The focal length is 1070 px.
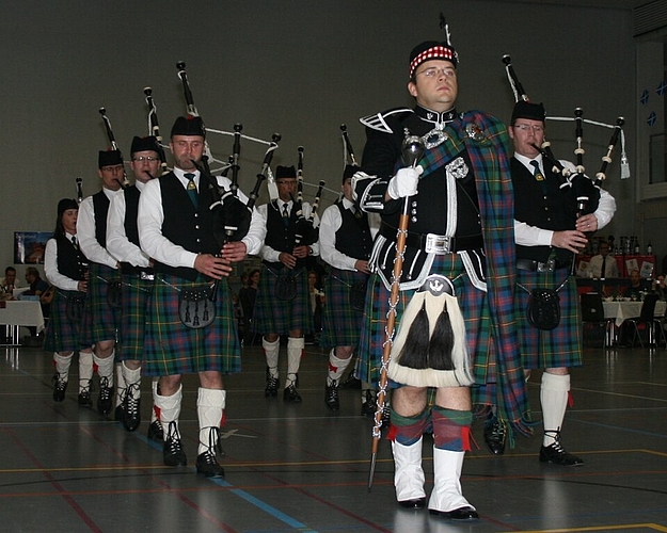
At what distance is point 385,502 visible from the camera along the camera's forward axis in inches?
146

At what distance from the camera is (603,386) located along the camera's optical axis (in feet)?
27.8

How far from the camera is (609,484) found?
13.4 feet

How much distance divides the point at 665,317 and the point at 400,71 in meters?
6.00

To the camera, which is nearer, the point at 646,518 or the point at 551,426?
the point at 646,518

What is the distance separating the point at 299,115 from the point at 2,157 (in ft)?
14.9

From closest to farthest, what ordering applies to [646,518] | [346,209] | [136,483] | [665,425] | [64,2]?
1. [646,518]
2. [136,483]
3. [665,425]
4. [346,209]
5. [64,2]

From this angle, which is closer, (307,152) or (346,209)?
(346,209)

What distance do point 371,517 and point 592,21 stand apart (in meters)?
16.7

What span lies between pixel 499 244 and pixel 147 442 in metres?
2.40

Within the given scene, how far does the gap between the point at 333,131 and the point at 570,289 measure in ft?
41.4

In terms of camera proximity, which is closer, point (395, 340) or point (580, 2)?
point (395, 340)

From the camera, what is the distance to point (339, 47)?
1728 cm

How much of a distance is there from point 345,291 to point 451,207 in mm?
3531

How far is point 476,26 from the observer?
706 inches

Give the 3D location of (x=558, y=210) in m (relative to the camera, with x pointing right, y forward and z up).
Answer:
(1.00, 4.79, 0.25)

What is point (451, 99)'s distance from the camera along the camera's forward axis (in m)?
3.66

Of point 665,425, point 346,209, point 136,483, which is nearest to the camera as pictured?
point 136,483

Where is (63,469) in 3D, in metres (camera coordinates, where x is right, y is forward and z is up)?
(-1.11, 4.42, -0.84)

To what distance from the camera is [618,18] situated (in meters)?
19.0

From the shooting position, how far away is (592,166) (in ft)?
60.5

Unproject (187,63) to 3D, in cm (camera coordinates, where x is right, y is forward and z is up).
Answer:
(-223, 1634, 310)

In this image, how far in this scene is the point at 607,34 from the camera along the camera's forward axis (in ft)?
61.7
